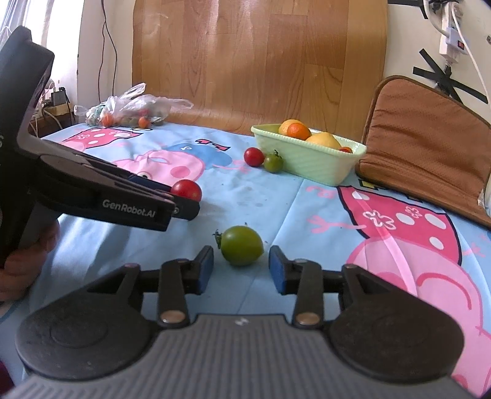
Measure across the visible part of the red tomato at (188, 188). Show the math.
Physical span ≈ 2.9 cm
Edges: (173, 184), (202, 193)
Apparent span = sqrt((202 - 173)^2 + (193 - 184)^2) = 30 px
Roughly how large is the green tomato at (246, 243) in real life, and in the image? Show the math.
Physical span ≈ 2.7 cm
Edges: (221, 252), (261, 239)
Apparent span = sqrt((261 - 221)^2 + (252 - 239)^2) = 42 px
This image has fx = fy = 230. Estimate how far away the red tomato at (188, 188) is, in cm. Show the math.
Depth = focal length * physical span / apparent span = 230 * 2.9 / 30 = 22.2 cm
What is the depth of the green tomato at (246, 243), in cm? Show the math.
Depth = focal length * physical span / apparent span = 230 * 2.7 / 42 = 14.8 cm
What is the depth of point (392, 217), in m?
0.237
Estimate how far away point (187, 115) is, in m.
0.595
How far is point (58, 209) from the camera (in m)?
0.079
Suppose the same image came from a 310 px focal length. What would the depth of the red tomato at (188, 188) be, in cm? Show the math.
Depth = focal length * physical span / apparent span = 310 * 2.9 / 30 = 30.0 cm
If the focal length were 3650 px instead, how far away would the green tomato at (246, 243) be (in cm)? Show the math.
Depth = focal length * physical span / apparent span = 3650 * 2.7 / 42 = 234.6 cm
